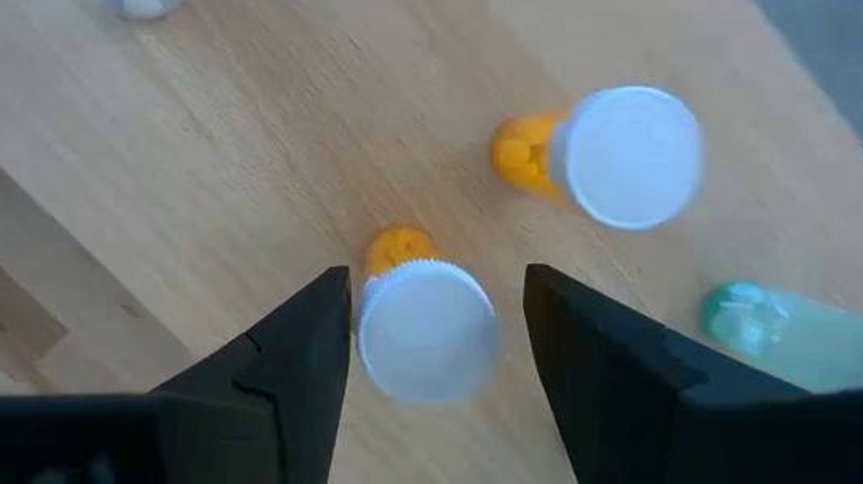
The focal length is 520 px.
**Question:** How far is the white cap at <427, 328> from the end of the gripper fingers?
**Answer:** roughly 1.8 centimeters

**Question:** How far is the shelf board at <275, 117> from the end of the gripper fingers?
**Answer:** roughly 7.1 centimeters

